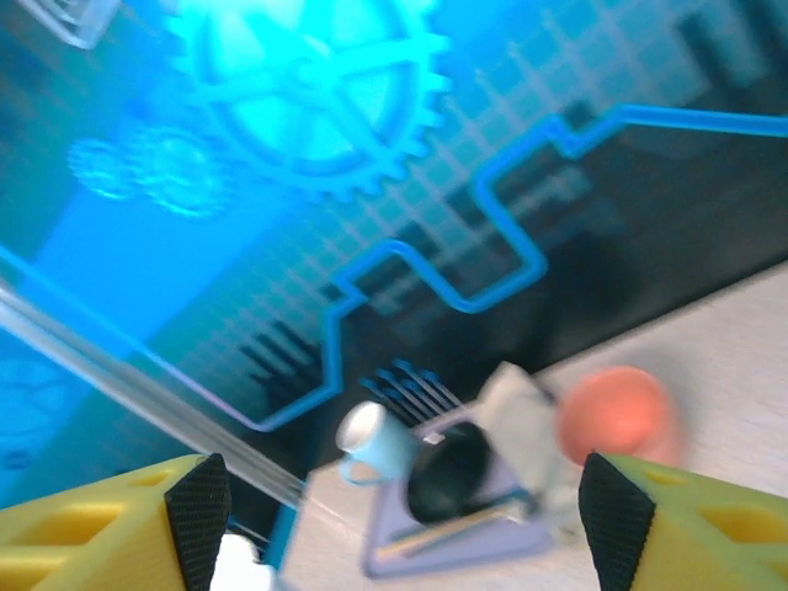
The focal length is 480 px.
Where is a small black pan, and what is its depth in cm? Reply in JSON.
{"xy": [450, 468], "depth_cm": 66.3}
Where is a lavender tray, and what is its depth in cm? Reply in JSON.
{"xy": [499, 541], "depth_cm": 54.2}
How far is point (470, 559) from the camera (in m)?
0.553
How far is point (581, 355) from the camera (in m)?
0.649
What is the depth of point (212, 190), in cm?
59.0
